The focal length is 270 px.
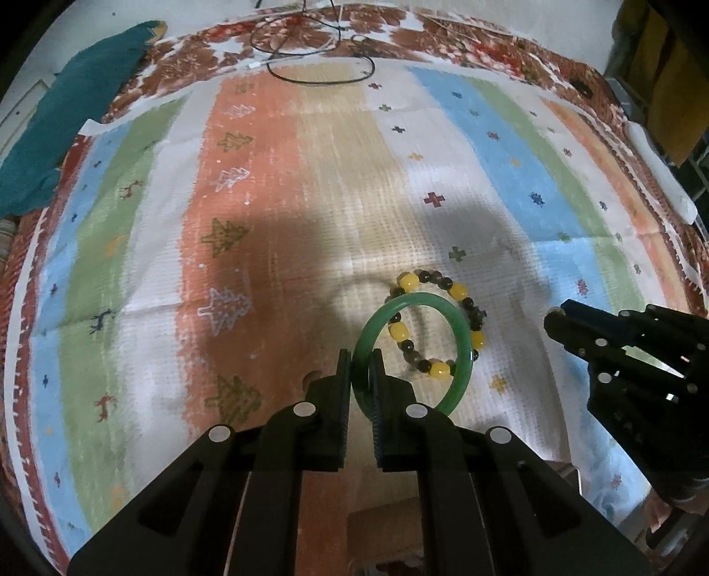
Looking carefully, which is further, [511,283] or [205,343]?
[511,283]

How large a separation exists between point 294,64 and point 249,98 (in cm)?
13.7

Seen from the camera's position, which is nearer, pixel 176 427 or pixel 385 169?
pixel 176 427

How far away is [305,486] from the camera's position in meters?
0.142

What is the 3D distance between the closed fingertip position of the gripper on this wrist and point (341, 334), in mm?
58

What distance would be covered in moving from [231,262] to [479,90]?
1.639ft

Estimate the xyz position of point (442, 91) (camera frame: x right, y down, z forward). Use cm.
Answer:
(13.4, -32.3, 33.6)

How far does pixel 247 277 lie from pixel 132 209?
0.602 feet

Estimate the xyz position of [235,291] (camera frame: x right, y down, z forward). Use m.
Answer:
(-0.092, -0.001, 0.190)

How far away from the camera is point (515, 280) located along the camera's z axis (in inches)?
8.36

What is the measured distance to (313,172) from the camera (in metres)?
0.240

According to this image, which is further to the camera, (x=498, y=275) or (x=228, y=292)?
(x=498, y=275)

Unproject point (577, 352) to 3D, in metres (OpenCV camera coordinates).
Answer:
(0.120, 0.033, 0.111)

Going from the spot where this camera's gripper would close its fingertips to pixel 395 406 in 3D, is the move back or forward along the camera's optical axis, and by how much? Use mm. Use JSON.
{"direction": "back", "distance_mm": 46}

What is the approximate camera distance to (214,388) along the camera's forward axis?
161 mm

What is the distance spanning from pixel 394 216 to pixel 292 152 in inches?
5.07

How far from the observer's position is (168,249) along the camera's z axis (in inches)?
7.73

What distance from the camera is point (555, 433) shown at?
16.2 cm

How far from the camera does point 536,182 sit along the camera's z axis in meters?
0.270

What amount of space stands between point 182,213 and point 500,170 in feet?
1.133

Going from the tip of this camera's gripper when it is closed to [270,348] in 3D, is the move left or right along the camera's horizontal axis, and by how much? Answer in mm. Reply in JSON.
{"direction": "left", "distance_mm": 60}

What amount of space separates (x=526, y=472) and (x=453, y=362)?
13.8cm

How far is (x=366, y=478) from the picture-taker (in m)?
0.150

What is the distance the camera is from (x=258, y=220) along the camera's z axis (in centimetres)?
21.5

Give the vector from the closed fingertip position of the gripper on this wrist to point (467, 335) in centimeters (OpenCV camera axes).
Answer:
(5.7, -1.2, 0.3)
